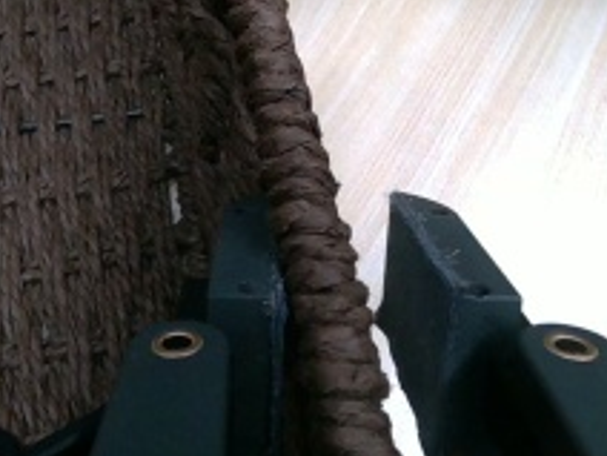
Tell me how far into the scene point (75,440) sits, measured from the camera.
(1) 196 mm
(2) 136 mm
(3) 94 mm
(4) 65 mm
4
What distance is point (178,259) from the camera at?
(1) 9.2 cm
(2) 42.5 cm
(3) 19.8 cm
3
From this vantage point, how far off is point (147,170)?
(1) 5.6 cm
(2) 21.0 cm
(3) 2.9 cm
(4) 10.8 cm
2
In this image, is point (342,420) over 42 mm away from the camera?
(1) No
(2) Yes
2
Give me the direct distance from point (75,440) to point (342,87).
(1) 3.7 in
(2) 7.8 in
2
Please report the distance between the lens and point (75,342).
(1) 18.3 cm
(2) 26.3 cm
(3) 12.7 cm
1
